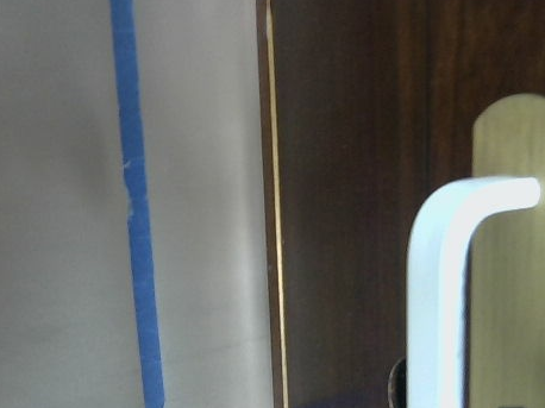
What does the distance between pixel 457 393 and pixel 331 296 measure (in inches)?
4.08

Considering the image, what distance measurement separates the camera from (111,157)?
244 mm

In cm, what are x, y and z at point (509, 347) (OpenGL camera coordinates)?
(6.5, -3.9, -14.8)

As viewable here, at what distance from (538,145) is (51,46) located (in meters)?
0.188

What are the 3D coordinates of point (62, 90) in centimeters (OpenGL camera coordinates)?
(-8.7, 4.7, -23.2)

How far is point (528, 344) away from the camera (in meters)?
0.143

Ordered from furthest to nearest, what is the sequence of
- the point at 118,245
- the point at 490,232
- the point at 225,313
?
the point at 225,313
the point at 118,245
the point at 490,232

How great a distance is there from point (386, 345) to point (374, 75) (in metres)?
0.099

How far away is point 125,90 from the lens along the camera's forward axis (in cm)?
24.4

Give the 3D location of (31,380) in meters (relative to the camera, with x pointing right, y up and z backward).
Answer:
(-0.104, -0.076, -0.236)

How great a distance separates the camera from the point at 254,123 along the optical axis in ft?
0.903

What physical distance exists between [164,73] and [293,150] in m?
0.067

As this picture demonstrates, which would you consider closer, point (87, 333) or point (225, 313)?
point (87, 333)

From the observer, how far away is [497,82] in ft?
0.490

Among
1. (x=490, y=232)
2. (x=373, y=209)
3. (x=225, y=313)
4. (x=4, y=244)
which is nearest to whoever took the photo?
(x=490, y=232)

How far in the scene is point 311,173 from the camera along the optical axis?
0.791 ft

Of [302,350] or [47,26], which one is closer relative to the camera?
[47,26]

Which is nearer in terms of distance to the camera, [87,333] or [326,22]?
[326,22]

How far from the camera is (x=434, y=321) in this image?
0.426ft

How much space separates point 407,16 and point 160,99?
0.120 metres

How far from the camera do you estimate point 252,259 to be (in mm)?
282

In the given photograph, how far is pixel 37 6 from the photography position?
22.5 centimetres
